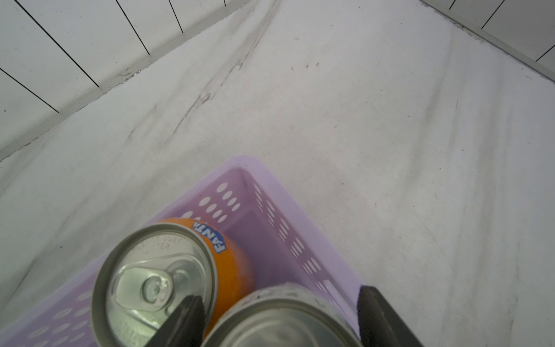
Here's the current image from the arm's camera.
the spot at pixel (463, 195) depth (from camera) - 22.1 cm
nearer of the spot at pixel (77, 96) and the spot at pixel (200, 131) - The spot at pixel (200, 131)
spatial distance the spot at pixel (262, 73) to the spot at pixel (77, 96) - 23.9 cm
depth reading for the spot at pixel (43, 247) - 21.1 cm
